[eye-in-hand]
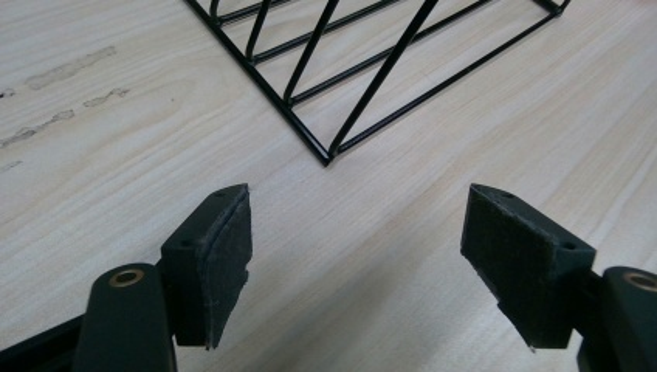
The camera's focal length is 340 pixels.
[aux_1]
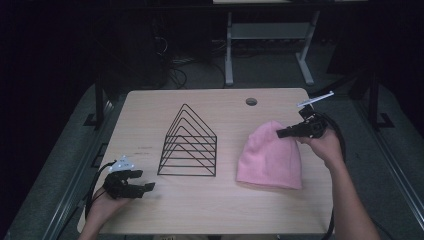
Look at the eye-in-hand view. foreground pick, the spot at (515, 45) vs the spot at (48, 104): the spot at (48, 104)
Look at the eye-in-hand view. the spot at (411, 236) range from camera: 0.14 m
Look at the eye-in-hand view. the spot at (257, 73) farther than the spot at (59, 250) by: 0.04 m
